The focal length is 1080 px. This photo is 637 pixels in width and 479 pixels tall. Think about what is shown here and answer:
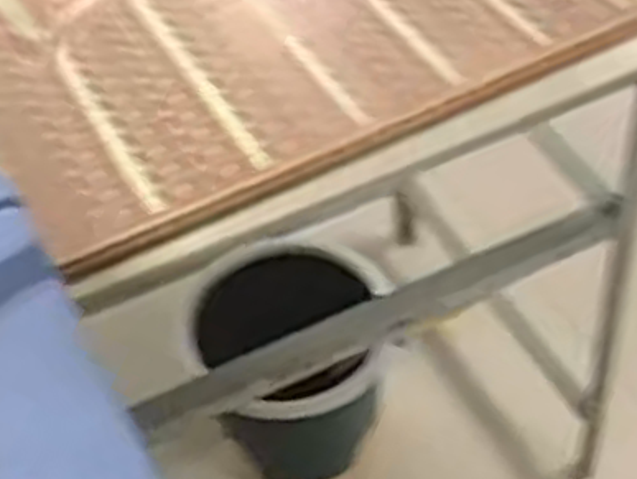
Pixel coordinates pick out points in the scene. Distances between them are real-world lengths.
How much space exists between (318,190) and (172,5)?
0.24 m

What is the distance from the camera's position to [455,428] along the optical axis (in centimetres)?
142.9

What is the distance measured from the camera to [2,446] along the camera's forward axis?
16.67 inches

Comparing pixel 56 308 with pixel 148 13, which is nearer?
pixel 56 308

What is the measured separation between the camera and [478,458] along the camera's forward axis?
56.17 inches

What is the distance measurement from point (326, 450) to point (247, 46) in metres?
0.66

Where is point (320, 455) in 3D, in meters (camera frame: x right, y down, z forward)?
(0.002, 0.273, 1.376)

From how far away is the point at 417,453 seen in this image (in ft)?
4.65

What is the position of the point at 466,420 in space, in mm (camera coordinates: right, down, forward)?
(197, 240, 1436)

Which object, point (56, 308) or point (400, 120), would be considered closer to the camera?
point (56, 308)

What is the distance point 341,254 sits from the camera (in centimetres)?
134.8

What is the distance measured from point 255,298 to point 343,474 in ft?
0.84

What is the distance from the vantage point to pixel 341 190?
796 millimetres

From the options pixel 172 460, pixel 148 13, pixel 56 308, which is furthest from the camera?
pixel 172 460

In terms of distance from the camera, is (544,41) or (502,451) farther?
(502,451)

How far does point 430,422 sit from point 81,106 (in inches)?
29.37

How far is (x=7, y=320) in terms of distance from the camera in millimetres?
466

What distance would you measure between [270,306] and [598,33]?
0.62 meters

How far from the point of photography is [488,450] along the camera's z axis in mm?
1433

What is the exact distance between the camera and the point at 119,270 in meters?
0.75

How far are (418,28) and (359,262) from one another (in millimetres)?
515

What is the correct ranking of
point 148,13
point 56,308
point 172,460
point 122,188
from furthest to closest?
point 172,460, point 148,13, point 122,188, point 56,308

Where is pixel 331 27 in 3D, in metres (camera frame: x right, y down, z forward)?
(0.011, -0.175, 0.890)
